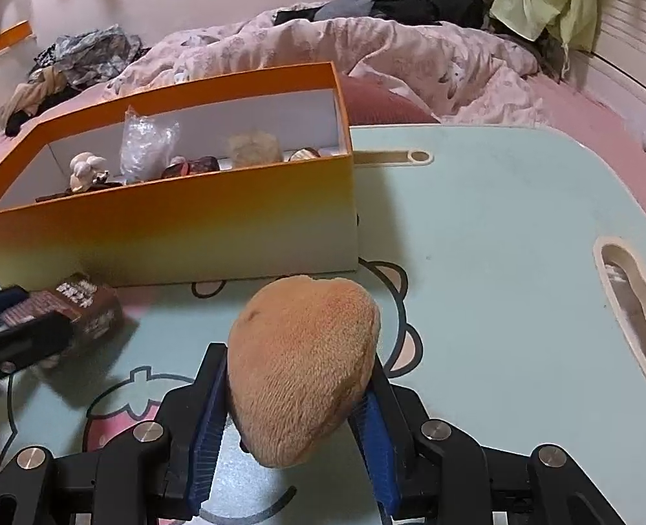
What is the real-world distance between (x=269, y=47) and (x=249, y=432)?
0.590 meters

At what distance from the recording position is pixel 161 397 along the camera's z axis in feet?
0.513

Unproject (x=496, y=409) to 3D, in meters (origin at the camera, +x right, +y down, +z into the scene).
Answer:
(0.070, 0.058, 0.141)

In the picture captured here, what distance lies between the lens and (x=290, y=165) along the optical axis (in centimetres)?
15.3

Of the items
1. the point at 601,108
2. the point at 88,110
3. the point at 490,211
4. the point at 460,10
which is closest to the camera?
the point at 490,211

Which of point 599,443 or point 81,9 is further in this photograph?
point 81,9

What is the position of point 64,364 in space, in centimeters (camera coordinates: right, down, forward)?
(-13.1, 5.3, 16.9)

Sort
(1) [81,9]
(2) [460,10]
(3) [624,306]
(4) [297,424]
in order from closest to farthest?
(4) [297,424], (3) [624,306], (2) [460,10], (1) [81,9]

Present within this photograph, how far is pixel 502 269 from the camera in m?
0.191

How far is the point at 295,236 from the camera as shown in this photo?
182 mm

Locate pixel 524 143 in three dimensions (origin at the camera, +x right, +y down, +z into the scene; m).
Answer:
(0.160, -0.092, 0.275)

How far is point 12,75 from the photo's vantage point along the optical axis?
1.031 meters

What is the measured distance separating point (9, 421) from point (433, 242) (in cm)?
24.5

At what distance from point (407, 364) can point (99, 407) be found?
0.138m

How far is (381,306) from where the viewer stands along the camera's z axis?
18.3 centimetres

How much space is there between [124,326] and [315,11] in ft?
3.673

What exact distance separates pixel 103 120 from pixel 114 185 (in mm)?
63

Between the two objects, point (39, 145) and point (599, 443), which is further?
point (39, 145)

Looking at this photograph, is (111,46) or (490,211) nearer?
(490,211)

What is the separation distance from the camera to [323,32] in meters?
0.545

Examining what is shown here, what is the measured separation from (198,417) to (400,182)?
206 mm

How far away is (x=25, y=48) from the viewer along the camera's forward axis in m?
1.065

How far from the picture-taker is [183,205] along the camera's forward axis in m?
0.166
